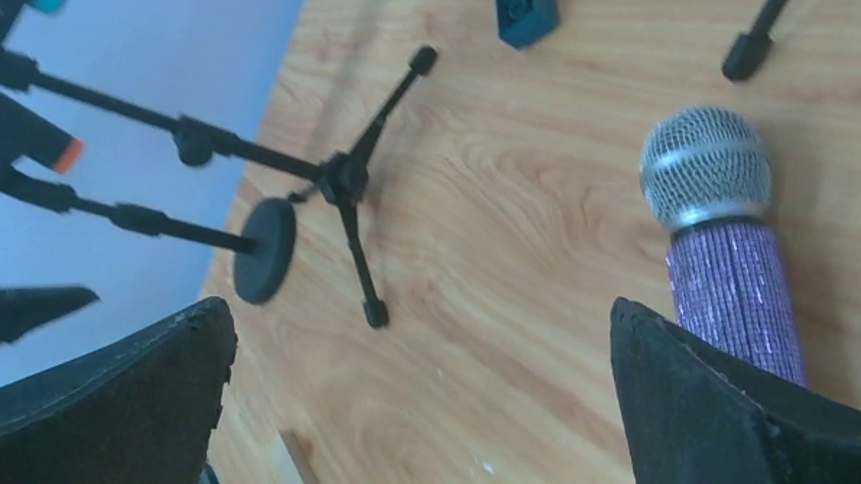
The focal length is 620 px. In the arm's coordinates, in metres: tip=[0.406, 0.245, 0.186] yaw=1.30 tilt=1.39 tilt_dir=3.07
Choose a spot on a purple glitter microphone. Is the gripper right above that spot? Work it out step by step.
Purple glitter microphone: pixel (704, 150)
Going straight down, the gripper lands at: (739, 393)
Offset right in the image ≈ 0.026 m, ignoring height (the point only appears left of the landing spot because of the viewpoint)
Offset up in the image ≈ 0.082 m
Image right, in the arm's axes = (cos(yaw), sin(yaw)) = (cos(1.30), sin(1.30)) = (0.267, 0.964)
Image up, in the arm's axes = (-sin(yaw), cos(yaw)) = (-0.964, 0.267)
Move = offset right · image right + offset up · image up = 0.026 · (0.267, 0.964) + 0.082 · (-0.964, 0.267) = (-0.072, 0.047) m
Target = tip + move = (0.406, 0.245) + (-0.072, 0.047) = (0.334, 0.292) m
Length of the move = √((-0.072)² + 0.047²) = 0.086 m
Lined up (within 0.02 m)? 0.086 ≥ 0.02, so no
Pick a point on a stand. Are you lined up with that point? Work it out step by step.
Stand: pixel (750, 49)
Going straight down, the gripper lands at: (739, 393)
Offset right in the image ≈ 0.042 m
Offset up in the image ≈ 0.139 m
Image right, in the arm's axes = (cos(yaw), sin(yaw)) = (cos(1.30), sin(1.30)) = (0.267, 0.964)
Image up, in the arm's axes = (-sin(yaw), cos(yaw)) = (-0.964, 0.267)
Move = offset right · image right + offset up · image up = 0.042 · (0.267, 0.964) + 0.139 · (-0.964, 0.267) = (-0.123, 0.078) m
Target = tip + move = (0.406, 0.245) + (-0.123, 0.078) = (0.283, 0.323) m
Length of the move = √((-0.123)² + 0.078²) = 0.146 m
Lined up (within 0.02 m)? 0.146 ≥ 0.02, so no
